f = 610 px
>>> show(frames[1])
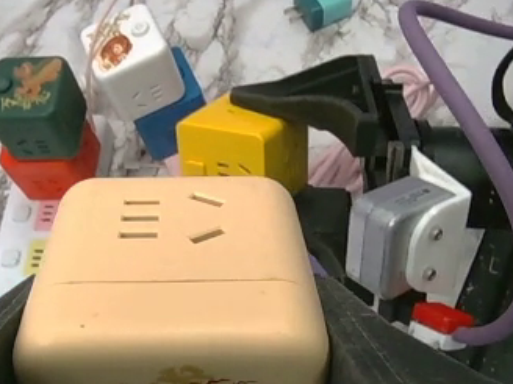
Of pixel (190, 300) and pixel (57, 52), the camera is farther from pixel (57, 52).
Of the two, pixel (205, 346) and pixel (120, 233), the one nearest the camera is pixel (205, 346).
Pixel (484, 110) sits 21.7 inches from the camera.
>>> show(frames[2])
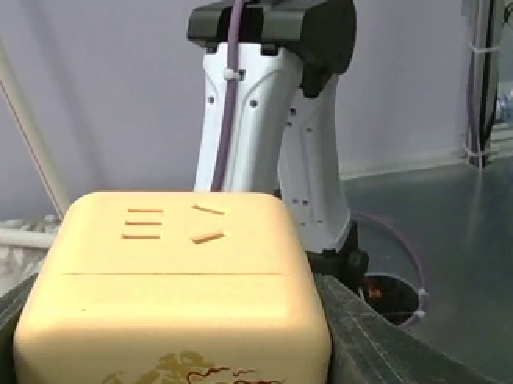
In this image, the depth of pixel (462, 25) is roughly 33.9 inches.
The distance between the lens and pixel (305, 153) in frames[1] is 15.3 inches.
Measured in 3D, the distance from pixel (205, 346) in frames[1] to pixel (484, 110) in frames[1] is 19.9 inches.
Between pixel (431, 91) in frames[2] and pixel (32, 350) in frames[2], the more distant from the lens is pixel (431, 91) in frames[2].
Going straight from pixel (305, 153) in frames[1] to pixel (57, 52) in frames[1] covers 14.5 inches.
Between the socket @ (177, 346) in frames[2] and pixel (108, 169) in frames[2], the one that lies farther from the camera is pixel (108, 169) in frames[2].
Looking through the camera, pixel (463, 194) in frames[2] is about 35.4 inches away.
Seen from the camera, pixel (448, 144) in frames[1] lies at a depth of 12.8 inches.
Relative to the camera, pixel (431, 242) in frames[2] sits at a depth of 32.7 inches.
